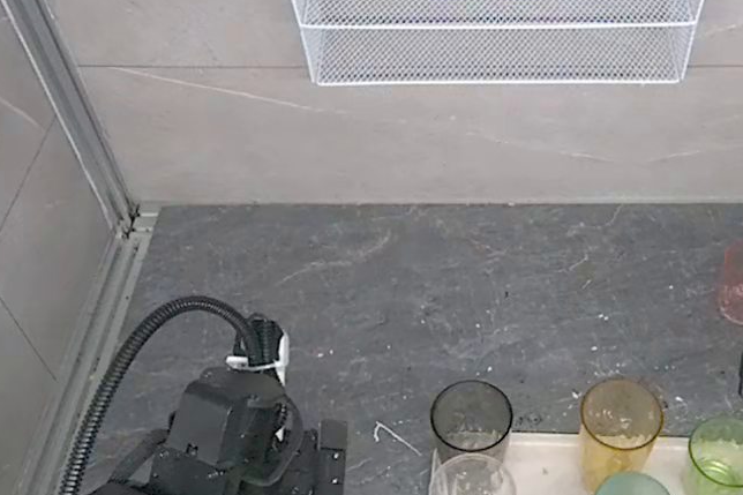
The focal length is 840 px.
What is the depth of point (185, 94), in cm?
112.3
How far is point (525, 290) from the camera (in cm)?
114.0
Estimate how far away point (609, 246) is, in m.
1.193
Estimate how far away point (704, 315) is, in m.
1.114
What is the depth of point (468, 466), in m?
0.833
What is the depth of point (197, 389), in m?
0.528
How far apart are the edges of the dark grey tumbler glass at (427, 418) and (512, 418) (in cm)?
8.8
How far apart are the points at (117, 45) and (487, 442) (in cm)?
69.3
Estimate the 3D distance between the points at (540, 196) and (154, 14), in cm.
57.8
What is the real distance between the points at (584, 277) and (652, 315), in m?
0.107
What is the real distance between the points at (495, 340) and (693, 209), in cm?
37.9
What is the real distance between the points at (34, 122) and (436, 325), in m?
0.569
